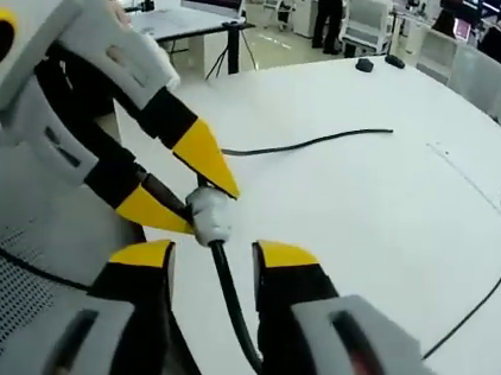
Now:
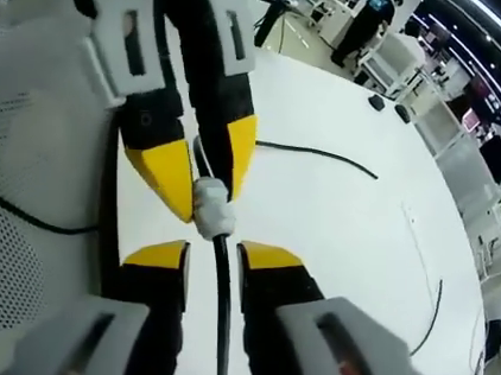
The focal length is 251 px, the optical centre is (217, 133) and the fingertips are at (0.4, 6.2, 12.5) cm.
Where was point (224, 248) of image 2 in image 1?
[223, 254]
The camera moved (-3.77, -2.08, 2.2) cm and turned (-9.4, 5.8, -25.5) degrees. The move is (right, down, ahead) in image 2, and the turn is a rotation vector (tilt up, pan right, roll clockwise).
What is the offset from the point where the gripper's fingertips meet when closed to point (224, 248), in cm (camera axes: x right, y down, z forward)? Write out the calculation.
Match in image 1: (223, 254)
Lens distortion: large, but it mostly cancels out here
With the camera's turn undone = (223, 254) rotated by (9.4, -5.8, 25.5) degrees = (157, 195)
Parallax in x = 157 - 224 = -67 px
Pixels from centre = 157 - 217 = -60 px
Depth = (focal length × move right - pixels from centre × move ahead) / parallax = (251 × (-3.77) - (-60) × 2.2) / (-67) = (-946.27 - (-132)) / (-67) = -814.27 / (-67) = 12.2 cm
Right of the camera ≈ 0.4 cm
Down from the camera ≈ 6.0 cm
From the fingertips = (right, down, depth) - fingertips = (0.4, 6.0, 12.2) - (0.4, 6.2, 12.5) = (0.0, -0.2, -0.3) cm
Between the fingers? yes
